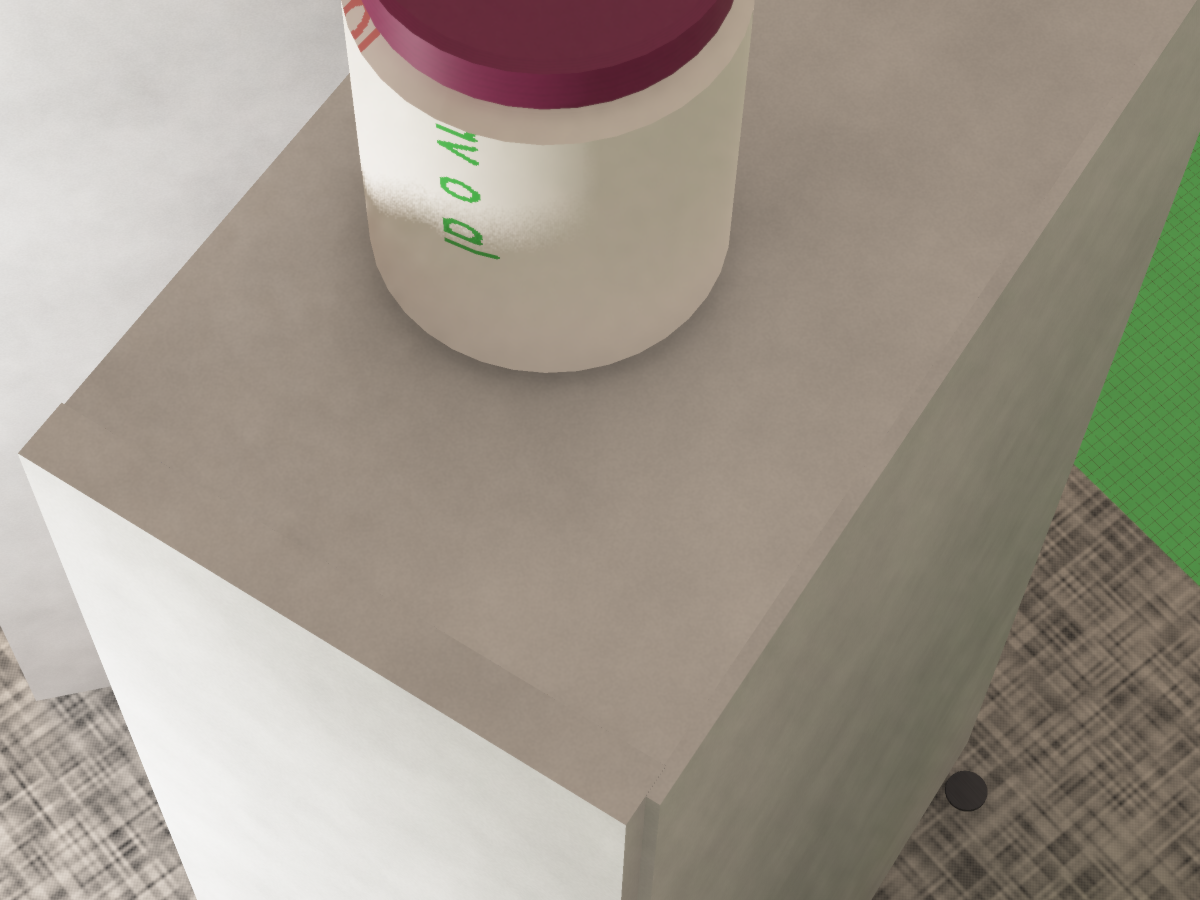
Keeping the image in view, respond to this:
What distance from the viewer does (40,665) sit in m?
1.184

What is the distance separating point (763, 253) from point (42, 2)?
30.4 cm

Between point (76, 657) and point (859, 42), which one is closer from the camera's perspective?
point (859, 42)

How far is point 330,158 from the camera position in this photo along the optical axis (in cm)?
59.4

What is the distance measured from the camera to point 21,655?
1170 millimetres

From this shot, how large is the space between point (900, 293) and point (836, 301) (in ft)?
0.050

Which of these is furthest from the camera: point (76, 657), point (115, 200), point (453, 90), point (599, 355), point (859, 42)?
point (76, 657)

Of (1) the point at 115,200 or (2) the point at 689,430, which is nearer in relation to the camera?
(2) the point at 689,430

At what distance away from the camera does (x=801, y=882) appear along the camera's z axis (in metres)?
0.851

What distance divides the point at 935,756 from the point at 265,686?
554mm

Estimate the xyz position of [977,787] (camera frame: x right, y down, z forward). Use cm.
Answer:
(18.2, 16.3, 120.3)

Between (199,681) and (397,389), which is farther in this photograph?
(199,681)

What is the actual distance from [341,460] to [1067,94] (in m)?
0.200

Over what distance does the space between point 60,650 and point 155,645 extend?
582mm

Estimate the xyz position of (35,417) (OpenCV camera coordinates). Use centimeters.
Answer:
(-22.4, -1.3, 99.0)

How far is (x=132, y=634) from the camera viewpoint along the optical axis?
24.29 inches

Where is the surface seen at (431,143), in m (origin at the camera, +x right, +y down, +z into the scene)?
(-0.033, -0.061, 0.494)

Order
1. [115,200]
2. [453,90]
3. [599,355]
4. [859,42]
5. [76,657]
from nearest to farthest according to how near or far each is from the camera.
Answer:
1. [453,90]
2. [599,355]
3. [859,42]
4. [115,200]
5. [76,657]

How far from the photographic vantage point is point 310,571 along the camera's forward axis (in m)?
0.542

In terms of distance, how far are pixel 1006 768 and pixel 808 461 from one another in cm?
68.7

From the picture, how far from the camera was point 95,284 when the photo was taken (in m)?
0.919

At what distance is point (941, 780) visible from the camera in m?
1.190

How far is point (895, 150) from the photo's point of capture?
598 mm
